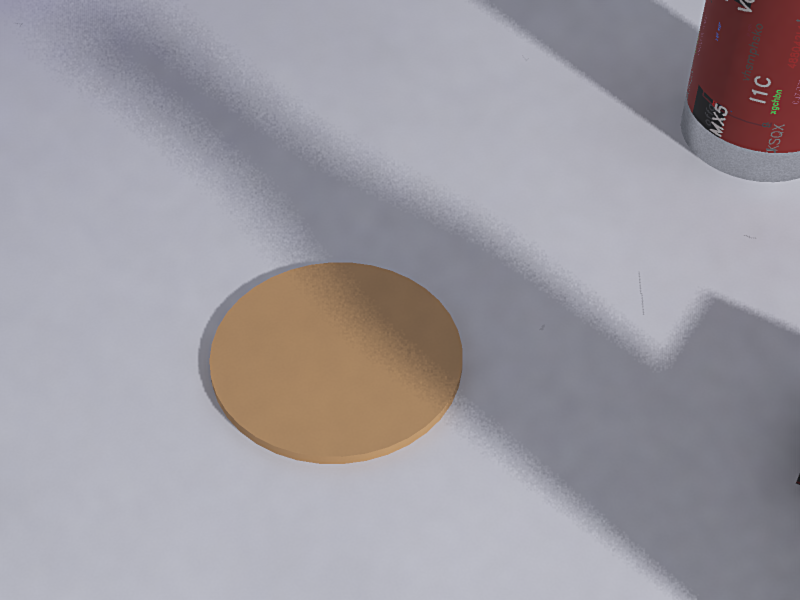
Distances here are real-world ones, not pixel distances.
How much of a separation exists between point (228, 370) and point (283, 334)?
24mm

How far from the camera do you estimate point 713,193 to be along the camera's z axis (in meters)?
0.503

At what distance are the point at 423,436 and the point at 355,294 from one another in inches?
2.49

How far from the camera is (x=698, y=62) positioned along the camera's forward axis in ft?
1.636

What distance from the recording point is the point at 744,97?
483 mm

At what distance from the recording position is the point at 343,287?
464 mm

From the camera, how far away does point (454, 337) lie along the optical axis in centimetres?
44.9

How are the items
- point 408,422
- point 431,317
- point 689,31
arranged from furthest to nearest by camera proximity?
point 689,31
point 431,317
point 408,422

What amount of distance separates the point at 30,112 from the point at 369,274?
0.169 meters

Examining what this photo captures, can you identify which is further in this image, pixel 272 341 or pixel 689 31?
pixel 689 31

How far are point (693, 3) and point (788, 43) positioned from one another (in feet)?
0.439

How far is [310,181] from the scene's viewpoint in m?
0.507

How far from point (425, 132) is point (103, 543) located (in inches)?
8.50

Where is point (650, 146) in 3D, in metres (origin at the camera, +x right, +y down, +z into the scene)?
(0.100, -0.061, 0.522)

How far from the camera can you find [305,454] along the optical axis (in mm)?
416

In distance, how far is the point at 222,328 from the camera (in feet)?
1.480

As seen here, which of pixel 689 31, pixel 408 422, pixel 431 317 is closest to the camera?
pixel 408 422

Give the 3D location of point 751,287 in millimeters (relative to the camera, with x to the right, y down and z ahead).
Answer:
(126, -4, 470)

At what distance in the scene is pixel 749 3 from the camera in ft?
1.501

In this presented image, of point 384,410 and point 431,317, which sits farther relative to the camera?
point 431,317

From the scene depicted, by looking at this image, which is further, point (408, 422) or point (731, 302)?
point (731, 302)

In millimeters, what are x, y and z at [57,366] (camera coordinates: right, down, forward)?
(-116, 23, 445)

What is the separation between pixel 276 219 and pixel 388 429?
110 millimetres
